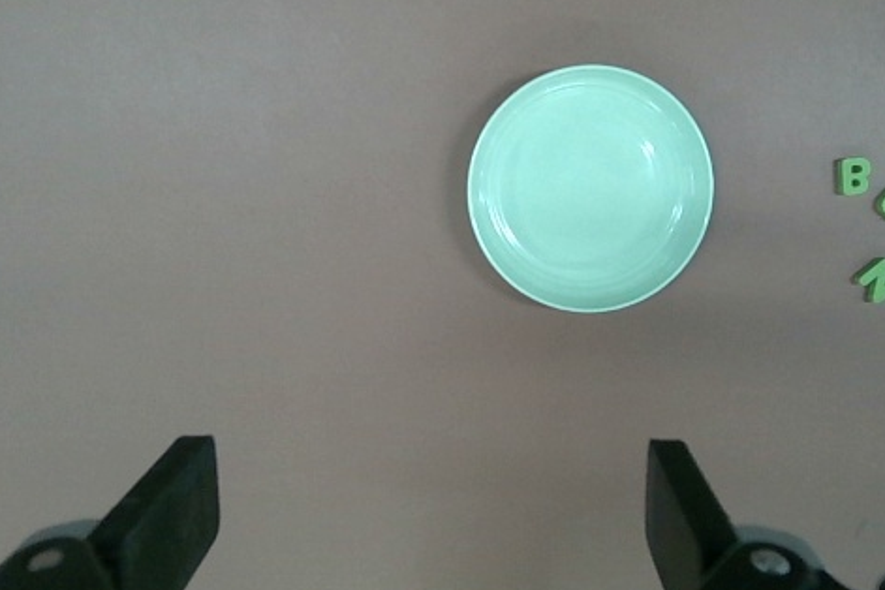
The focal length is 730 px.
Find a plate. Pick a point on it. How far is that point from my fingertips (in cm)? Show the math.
Where the fingertips would meet: at (431, 480), depth ≈ 16.4 cm
Plate: at (590, 177), depth ≈ 60.9 cm
Ahead = object depth - fingertip depth = 60.9 - 16.4 = 44.5 cm
Right of the fingertips ≈ 10.5 cm
Down from the fingertips ≈ -8.5 cm
Distance = sqrt(ahead^2 + right^2 + down^2) = sqrt(44.5^2 + 10.5^2 + (-8.5)^2) = 46.5 cm
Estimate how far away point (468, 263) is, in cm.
61.4
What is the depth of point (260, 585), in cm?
63.1
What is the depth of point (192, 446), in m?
0.146
